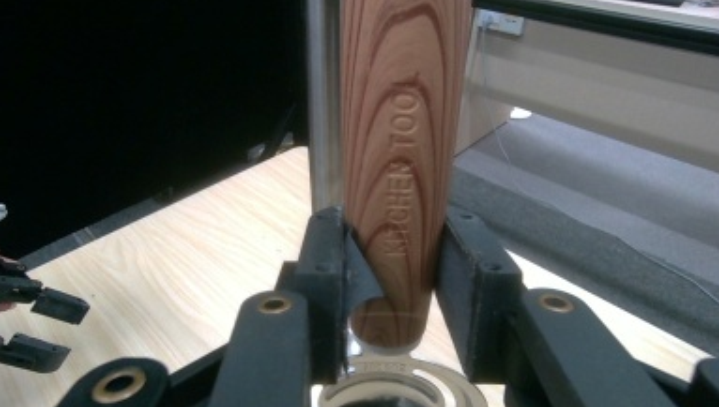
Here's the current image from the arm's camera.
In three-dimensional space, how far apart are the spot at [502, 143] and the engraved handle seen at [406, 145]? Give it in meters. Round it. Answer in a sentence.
The distance from the spot at [502, 143] to the engraved handle seen at [406, 145] is 2.29 m.
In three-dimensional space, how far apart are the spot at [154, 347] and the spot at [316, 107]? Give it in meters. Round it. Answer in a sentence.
The distance from the spot at [154, 347] to the spot at [316, 107] is 0.34 m.
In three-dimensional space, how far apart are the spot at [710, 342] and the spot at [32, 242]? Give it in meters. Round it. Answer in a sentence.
The distance from the spot at [710, 342] to the spot at [32, 242] is 2.07 m.
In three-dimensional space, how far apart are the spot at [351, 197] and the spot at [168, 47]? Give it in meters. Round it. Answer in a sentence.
The distance from the spot at [351, 197] to the spot at [168, 47] is 1.29 m.
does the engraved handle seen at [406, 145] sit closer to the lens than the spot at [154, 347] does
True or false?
true
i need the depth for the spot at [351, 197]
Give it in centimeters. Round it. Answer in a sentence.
Seen from the camera, the spot at [351, 197] lies at a depth of 9 cm.
